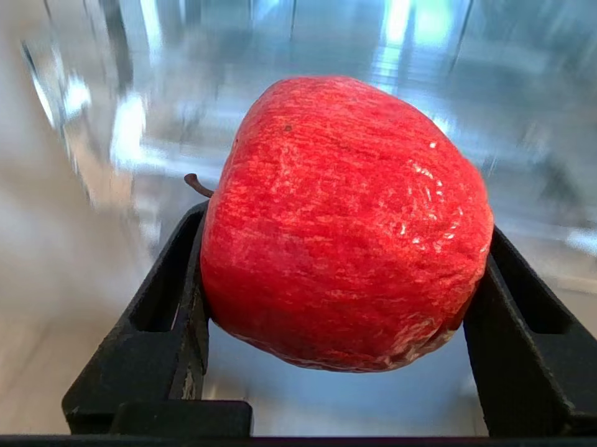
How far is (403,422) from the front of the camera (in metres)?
0.990

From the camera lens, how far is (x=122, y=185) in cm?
59.0

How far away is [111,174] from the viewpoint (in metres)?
0.582

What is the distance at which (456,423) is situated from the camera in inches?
38.57

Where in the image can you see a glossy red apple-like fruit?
(345,224)
